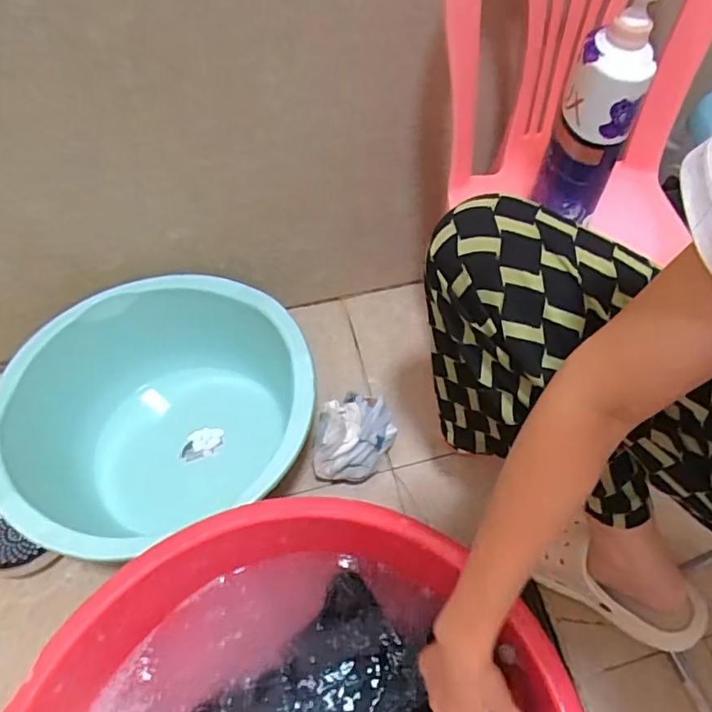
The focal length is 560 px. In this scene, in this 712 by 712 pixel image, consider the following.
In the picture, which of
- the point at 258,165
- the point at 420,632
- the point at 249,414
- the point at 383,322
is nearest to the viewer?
the point at 420,632

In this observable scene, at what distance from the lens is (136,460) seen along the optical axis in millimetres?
779

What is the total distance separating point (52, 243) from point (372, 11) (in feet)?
1.557

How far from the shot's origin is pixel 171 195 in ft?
2.376

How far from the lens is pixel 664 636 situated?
59.2 centimetres

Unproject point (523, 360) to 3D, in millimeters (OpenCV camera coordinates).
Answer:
(141, 5, 455)

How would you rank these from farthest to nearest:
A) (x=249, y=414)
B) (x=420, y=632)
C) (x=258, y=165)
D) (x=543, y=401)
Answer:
(x=249, y=414)
(x=258, y=165)
(x=420, y=632)
(x=543, y=401)

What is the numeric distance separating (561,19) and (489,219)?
354 mm

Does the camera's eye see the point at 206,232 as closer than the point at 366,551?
No

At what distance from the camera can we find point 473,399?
59.2 centimetres

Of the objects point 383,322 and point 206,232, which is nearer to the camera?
point 206,232

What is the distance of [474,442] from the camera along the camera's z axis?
2.086 feet

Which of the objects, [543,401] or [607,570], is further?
[607,570]

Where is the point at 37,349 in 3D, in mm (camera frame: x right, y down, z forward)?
(-399, -6, 740)

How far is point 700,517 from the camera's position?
0.483m

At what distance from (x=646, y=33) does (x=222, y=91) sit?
432 mm

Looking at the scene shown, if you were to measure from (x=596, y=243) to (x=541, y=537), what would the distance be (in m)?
0.240

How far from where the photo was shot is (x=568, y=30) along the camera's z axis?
2.093 ft

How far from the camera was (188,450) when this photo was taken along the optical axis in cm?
80.5

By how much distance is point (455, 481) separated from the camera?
0.779m

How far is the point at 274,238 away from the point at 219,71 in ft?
0.782

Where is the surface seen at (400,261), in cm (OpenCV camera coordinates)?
(7.6, -15.5, 92.8)

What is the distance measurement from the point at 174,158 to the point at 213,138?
53 millimetres
